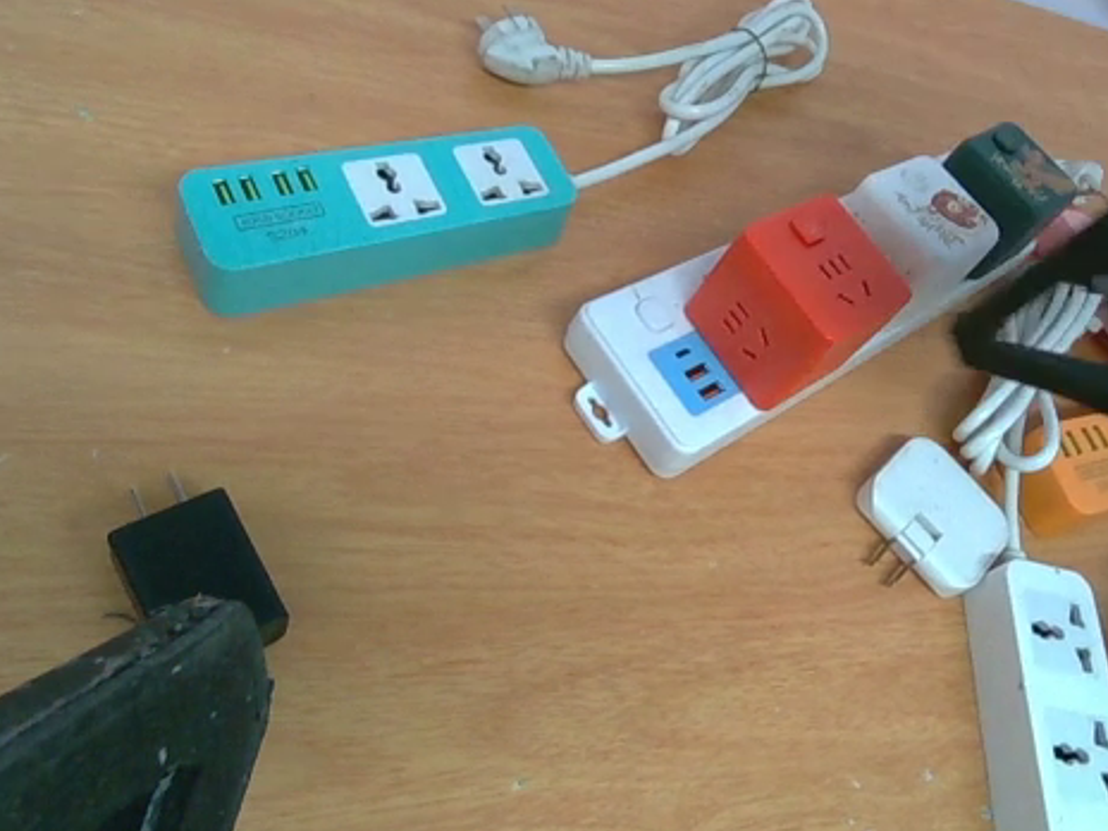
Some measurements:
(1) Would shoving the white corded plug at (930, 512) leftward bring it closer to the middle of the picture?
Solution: yes
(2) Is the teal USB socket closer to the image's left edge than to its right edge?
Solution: yes
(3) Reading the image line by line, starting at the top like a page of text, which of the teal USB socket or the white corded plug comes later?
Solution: the white corded plug
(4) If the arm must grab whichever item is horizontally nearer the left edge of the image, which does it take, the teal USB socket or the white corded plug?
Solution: the teal USB socket
